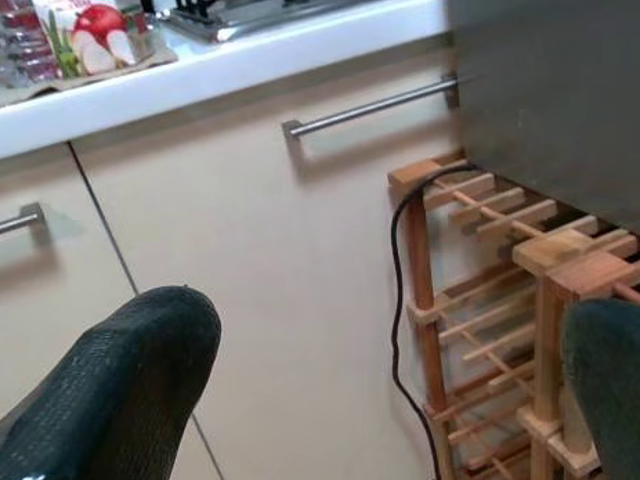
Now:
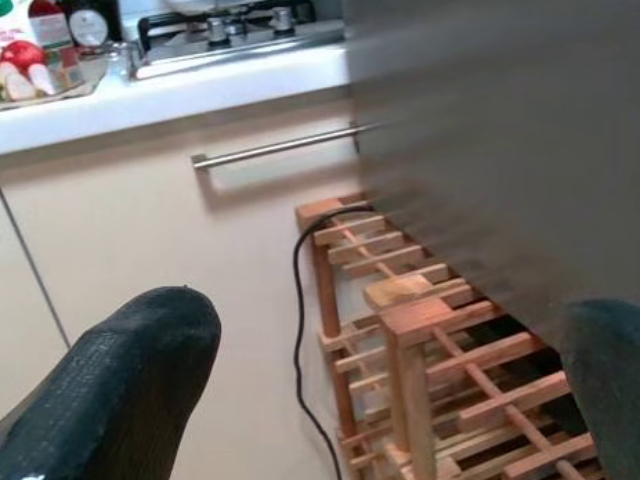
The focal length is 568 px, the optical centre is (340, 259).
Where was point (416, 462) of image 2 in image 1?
[570, 431]
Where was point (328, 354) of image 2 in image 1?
[421, 327]
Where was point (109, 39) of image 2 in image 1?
[145, 11]
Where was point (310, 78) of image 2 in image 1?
[407, 27]
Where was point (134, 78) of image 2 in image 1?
[215, 40]
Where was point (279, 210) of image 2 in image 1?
[371, 177]
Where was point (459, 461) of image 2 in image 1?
hidden
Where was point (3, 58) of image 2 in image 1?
[78, 26]
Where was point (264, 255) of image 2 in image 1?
[357, 226]
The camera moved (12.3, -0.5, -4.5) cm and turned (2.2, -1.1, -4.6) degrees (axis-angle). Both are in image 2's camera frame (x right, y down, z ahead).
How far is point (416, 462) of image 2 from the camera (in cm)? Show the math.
Match in image 1: (570, 431)
Lens distortion: small
Corrected for the turn = (570, 431) rotated by (-2.2, 1.1, 4.6) degrees = (570, 475)
Shift in x = 570 − 416 = 154 px
Pixels from centre = 570 − 340 = 230 px
Depth = (focal length × move right − pixels from centre × move ahead) / shift = (568 × 12.3 − 230 × (-4.5)) / 154 = (6986.4 − (-1035)) / 154 = 8021.4 / 154 = 52.1 cm
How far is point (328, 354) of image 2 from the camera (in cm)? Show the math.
Match in image 1: (421, 327)
Lens distortion: small
Corrected for the turn = (421, 327) rotated by (-2.2, 1.1, 4.6) degrees = (426, 356)
Shift in x = 426 − 328 = 98 px
Pixels from centre = 426 − 340 = 86 px
Depth = (focal length × move right − pixels from centre × move ahead) / shift = (568 × 12.3 − 86 × (-4.5)) / 98 = (6986.4 − (-387)) / 98 = 7373.4 / 98 = 75.2 cm
